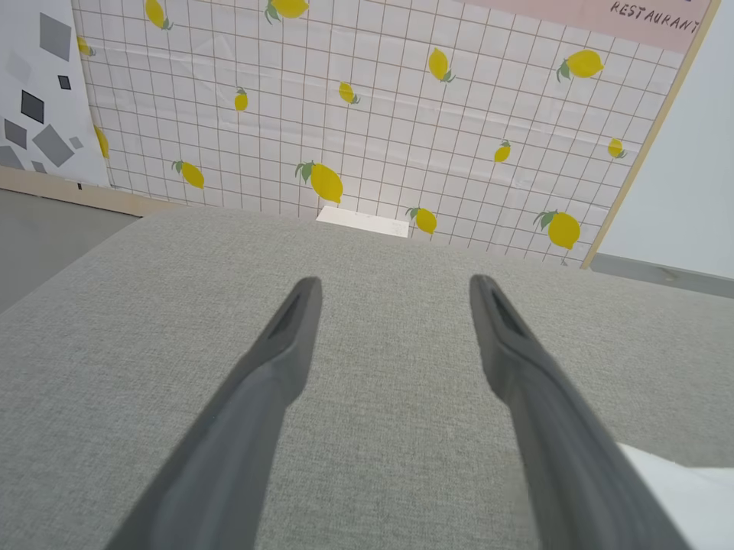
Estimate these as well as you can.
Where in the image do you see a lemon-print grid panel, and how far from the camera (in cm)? column 367, row 114, 81.7 cm
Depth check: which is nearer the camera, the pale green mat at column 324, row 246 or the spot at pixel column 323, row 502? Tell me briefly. This image doesn't seem to have a pale green mat in it.
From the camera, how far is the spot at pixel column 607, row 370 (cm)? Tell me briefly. Somewhere near 27.9 cm.
